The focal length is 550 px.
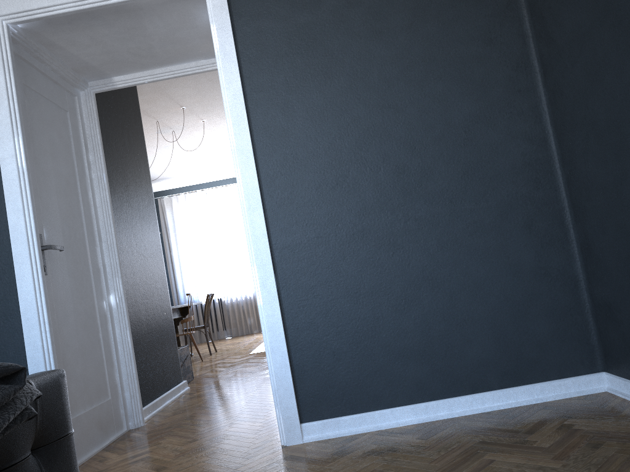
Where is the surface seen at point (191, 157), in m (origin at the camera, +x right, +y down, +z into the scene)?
(-1.94, -1.38, 8.60)

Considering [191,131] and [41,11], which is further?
[191,131]

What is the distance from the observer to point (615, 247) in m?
2.12

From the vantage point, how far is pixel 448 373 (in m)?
2.43

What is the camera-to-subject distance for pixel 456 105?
2.51 m

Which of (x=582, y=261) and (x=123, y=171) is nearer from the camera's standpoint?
(x=582, y=261)

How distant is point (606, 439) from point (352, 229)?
50.0 inches

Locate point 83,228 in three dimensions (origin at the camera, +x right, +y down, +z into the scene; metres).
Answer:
(-1.39, -0.09, 3.28)

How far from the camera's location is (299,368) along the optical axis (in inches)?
96.8

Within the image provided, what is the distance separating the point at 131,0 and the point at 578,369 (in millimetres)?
2678

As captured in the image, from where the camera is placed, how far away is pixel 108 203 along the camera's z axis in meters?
3.51

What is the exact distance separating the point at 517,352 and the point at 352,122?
127cm

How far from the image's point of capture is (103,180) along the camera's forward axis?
351cm

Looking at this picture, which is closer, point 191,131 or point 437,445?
point 437,445

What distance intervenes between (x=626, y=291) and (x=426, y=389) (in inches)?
35.7

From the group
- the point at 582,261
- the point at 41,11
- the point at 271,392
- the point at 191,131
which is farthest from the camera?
the point at 191,131

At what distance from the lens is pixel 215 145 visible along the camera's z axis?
8.22 meters

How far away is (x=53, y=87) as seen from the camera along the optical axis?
126 inches

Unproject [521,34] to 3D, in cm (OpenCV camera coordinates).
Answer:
(95, -97, 252)

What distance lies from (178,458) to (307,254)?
112 cm

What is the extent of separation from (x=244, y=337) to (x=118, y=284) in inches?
237

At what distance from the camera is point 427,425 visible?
2.34 metres

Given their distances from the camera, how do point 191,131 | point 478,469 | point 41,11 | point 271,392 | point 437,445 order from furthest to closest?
point 191,131, point 271,392, point 41,11, point 437,445, point 478,469
